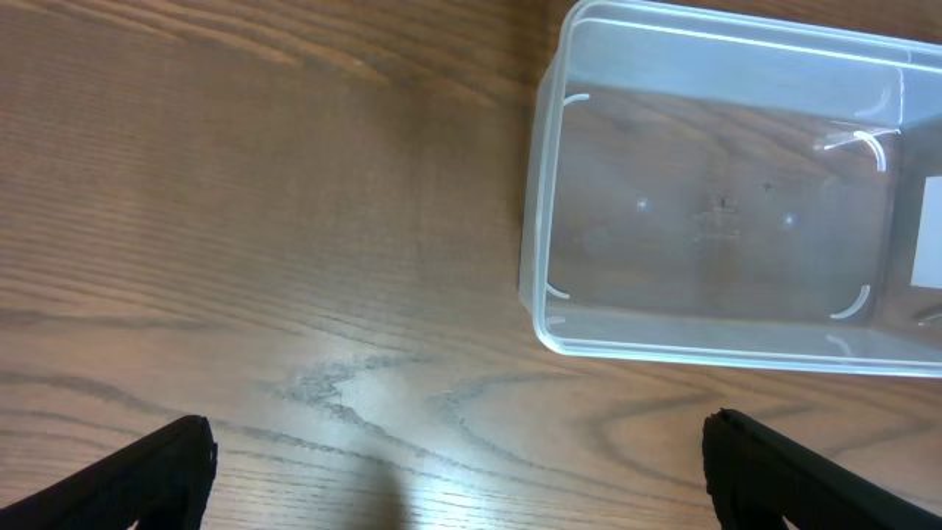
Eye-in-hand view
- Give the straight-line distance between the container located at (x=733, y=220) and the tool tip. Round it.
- 34 centimeters
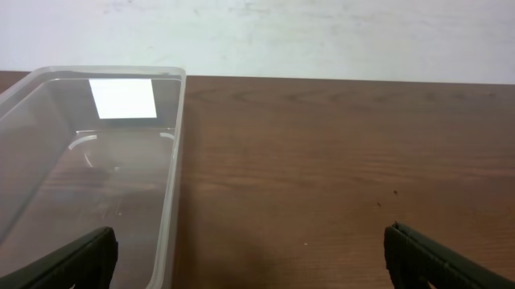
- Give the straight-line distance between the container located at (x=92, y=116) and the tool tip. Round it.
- 38 centimeters
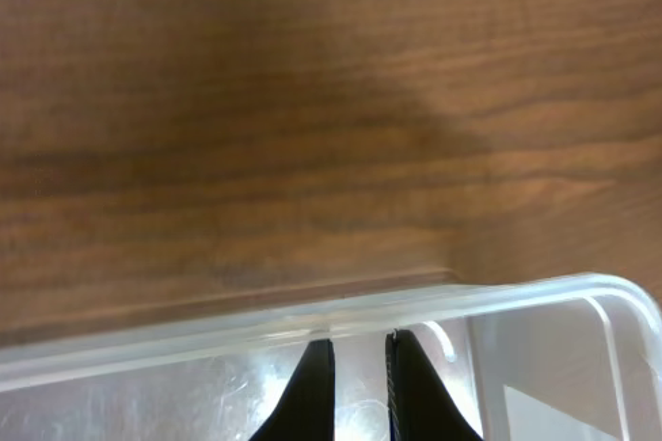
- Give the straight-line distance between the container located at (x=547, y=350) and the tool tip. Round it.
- 14 centimeters
